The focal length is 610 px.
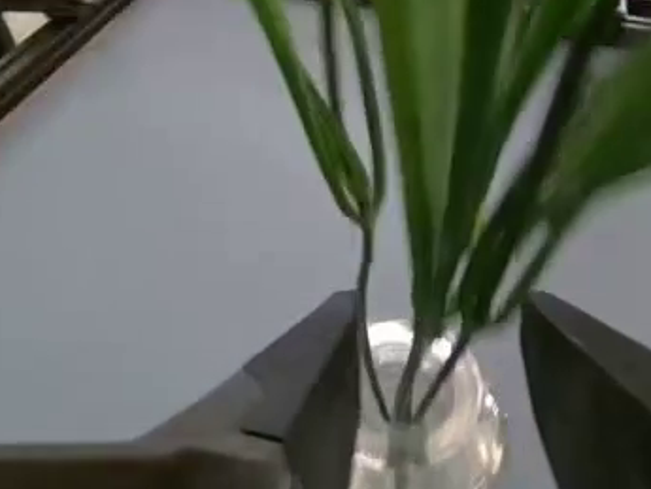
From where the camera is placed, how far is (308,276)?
312mm

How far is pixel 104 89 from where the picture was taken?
1.366 ft

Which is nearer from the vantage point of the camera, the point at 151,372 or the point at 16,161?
the point at 151,372

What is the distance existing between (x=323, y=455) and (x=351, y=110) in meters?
0.343

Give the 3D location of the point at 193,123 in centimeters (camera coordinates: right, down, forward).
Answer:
(-8.2, -7.6, 39.1)

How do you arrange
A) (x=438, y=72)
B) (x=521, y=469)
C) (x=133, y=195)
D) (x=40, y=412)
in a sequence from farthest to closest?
(x=133, y=195) → (x=40, y=412) → (x=521, y=469) → (x=438, y=72)

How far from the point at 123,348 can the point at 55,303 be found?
4.5 cm

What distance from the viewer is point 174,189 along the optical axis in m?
0.353

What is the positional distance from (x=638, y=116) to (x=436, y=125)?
2.6 cm

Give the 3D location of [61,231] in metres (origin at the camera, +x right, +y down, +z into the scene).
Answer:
(-0.138, -0.007, 0.335)

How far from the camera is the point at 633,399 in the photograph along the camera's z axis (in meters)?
0.064

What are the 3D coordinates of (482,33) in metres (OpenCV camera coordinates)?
(0.019, -0.026, 0.072)

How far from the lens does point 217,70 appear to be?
1.403 feet

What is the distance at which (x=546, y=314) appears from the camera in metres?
0.091

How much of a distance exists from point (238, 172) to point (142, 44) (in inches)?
6.32

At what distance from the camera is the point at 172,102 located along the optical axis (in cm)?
40.6

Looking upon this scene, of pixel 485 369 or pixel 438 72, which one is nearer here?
pixel 438 72

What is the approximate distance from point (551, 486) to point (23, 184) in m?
0.314

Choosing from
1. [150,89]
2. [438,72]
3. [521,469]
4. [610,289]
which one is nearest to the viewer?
[438,72]

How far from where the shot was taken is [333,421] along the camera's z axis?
0.264 ft

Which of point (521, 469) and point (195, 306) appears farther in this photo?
point (195, 306)

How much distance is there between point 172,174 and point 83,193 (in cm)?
4.8

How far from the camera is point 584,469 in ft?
0.256
